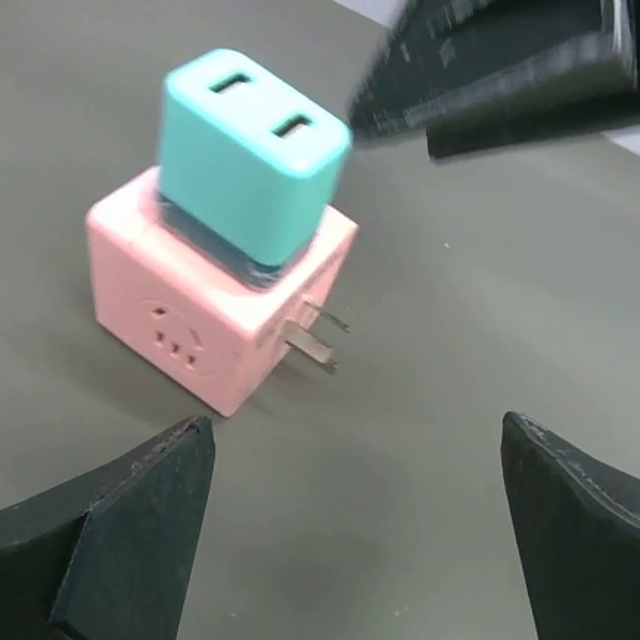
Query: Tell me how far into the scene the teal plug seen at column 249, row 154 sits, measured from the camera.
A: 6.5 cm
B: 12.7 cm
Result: B
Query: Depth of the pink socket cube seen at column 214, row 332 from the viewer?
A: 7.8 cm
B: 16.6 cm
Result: B
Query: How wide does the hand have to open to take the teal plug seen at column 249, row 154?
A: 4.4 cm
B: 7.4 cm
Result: A
